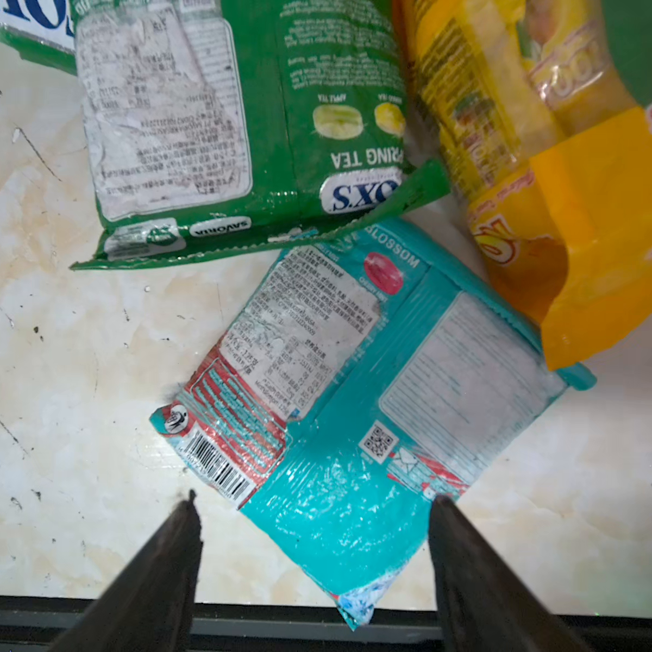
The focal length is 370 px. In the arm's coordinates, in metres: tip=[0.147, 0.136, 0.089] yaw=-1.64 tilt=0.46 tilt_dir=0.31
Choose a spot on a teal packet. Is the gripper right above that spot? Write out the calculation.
Teal packet: pixel (372, 378)
Spot straight below the gripper: (332, 439)
Offset right in the picture ~ 0.016 m
Offset up in the picture ~ 0.022 m
Picture right, in the arm's axes = (cos(yaw), sin(yaw)) = (cos(-1.64), sin(-1.64)) = (-0.069, -0.998)
Picture up, in the arm's axes = (-sin(yaw), cos(yaw)) = (0.998, -0.069)
Move = offset right * picture right + offset up * picture up = 0.016 * (-0.069, -0.998) + 0.022 * (0.998, -0.069) = (0.021, -0.017) m
New position = tip + move = (0.147, 0.136) + (0.021, -0.017) = (0.168, 0.119) m
Distance to move = sqrt(0.021**2 + (-0.017)**2) = 0.027 m
Lined up (within 0.02 m)? 0.027 >= 0.02, so no
